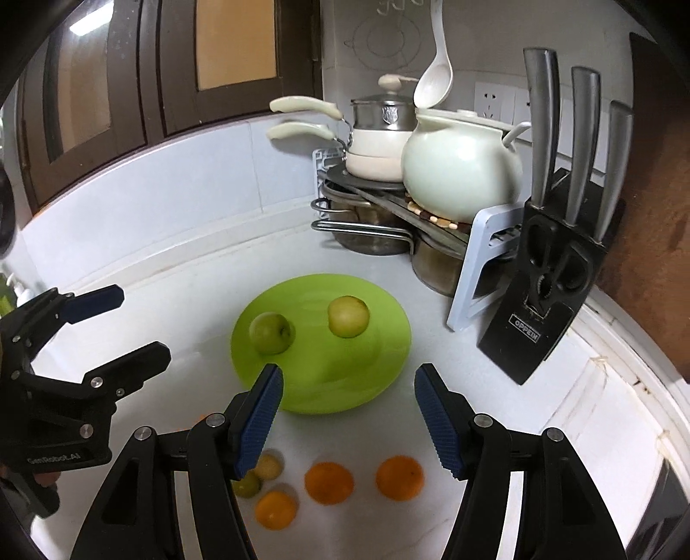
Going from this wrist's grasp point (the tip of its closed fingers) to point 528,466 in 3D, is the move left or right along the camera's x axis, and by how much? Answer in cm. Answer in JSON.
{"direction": "right", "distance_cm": 5.7}

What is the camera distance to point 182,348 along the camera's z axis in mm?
314

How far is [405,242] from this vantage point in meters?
0.459

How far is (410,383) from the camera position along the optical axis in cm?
27.9

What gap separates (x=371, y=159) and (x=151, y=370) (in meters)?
0.394

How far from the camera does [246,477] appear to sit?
0.179 m

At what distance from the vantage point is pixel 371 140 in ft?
1.195

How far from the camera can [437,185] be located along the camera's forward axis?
10.21 inches

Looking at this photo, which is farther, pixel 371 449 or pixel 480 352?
pixel 480 352

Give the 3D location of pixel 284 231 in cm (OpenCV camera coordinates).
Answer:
(-13.9, -14.1, 55.8)

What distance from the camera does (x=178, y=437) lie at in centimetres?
6.5

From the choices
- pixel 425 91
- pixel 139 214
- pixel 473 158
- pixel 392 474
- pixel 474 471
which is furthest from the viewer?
pixel 139 214

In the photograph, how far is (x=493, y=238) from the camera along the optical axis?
0.875ft

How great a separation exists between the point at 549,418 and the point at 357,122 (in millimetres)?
513

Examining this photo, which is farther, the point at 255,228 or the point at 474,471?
the point at 255,228

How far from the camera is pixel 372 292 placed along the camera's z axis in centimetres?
37.0

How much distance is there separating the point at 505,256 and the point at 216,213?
0.523m

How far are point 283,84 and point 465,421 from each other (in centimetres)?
63.6

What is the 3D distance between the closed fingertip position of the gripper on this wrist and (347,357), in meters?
0.176

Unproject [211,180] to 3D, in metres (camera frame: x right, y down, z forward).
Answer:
(-0.266, -0.227, 0.435)

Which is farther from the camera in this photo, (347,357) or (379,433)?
(347,357)

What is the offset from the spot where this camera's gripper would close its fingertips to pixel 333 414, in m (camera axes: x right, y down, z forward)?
(-0.017, 0.083, 0.124)

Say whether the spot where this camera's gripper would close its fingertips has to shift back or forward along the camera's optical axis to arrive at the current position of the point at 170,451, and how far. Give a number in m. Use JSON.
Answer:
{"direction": "back", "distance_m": 0.070}

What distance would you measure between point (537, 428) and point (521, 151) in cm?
38.0

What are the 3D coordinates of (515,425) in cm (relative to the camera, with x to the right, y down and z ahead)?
(18.2, 14.0, 22.4)

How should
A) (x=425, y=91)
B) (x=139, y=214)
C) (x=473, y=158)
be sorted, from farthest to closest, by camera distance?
(x=139, y=214), (x=425, y=91), (x=473, y=158)

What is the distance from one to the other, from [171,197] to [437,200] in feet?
1.550
